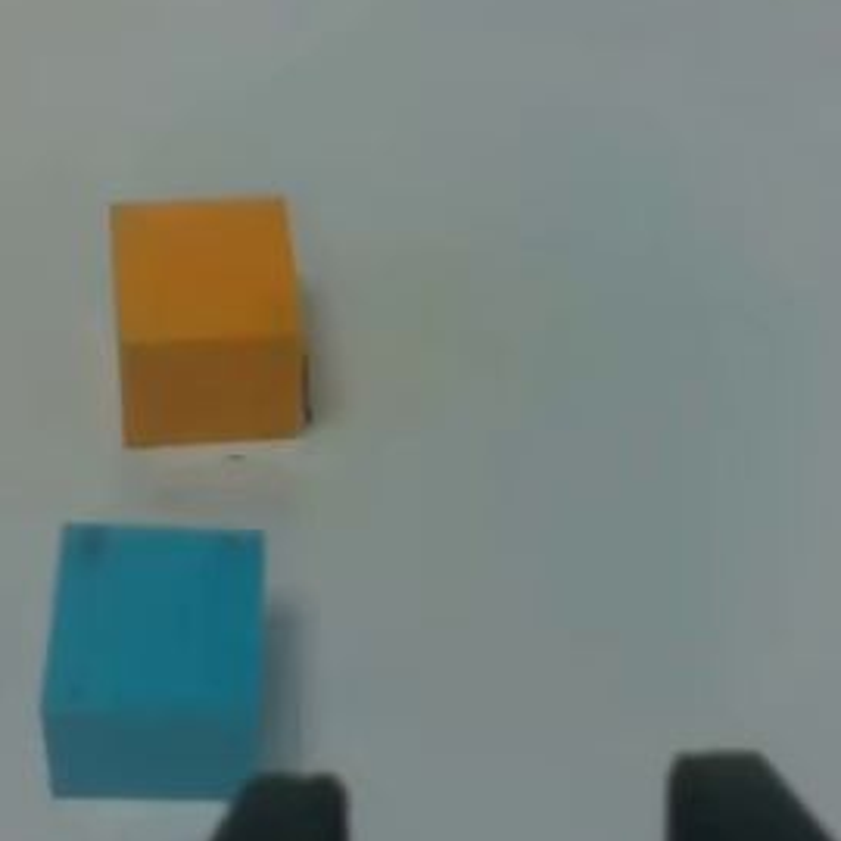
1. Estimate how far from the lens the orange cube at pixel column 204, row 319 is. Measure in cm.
Around 40.4 cm
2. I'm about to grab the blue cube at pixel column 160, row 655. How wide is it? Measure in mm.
Around 40 mm
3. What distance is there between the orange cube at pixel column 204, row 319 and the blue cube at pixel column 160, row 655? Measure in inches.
Around 3.2 in
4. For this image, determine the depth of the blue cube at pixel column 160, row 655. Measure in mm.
Around 358 mm
